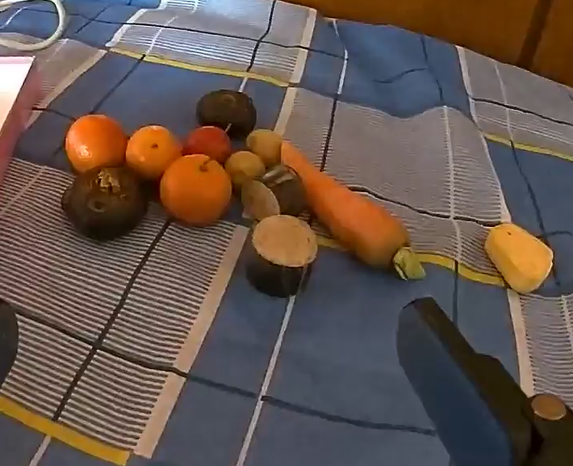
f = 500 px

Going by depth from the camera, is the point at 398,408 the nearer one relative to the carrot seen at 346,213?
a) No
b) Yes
b) Yes
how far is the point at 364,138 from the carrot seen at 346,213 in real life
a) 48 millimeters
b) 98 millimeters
b) 98 millimeters
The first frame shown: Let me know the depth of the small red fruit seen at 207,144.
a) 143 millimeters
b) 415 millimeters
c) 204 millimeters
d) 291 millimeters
d) 291 millimeters
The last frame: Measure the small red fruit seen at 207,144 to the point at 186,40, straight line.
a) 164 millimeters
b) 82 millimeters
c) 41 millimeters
a) 164 millimeters
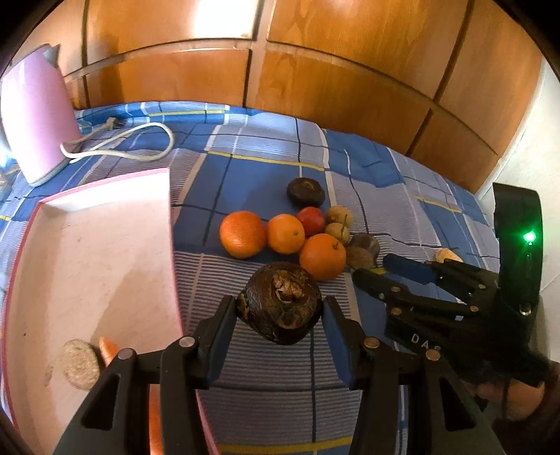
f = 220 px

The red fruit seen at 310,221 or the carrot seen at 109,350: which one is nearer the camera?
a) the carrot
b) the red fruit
a) the carrot
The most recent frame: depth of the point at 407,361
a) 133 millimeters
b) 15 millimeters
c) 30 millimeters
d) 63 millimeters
d) 63 millimeters
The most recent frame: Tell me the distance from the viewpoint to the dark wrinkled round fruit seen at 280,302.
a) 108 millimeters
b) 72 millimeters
a) 108 millimeters
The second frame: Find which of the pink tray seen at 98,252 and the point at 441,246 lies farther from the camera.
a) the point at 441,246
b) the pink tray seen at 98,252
a) the point at 441,246
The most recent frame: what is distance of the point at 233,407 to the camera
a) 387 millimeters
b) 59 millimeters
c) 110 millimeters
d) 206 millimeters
c) 110 millimeters
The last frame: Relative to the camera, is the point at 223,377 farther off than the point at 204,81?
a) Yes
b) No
b) No
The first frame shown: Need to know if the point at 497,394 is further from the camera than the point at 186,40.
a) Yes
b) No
b) No
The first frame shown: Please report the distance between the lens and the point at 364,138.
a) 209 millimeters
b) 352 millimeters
b) 352 millimeters
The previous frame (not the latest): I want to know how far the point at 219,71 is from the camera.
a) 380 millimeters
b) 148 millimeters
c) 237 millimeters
a) 380 millimeters
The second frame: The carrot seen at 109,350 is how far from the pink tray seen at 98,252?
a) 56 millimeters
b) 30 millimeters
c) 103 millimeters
c) 103 millimeters
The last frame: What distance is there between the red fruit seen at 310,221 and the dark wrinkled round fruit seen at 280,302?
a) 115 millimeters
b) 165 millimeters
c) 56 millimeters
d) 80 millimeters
a) 115 millimeters
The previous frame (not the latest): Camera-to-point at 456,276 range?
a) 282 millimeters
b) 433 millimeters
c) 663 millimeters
a) 282 millimeters
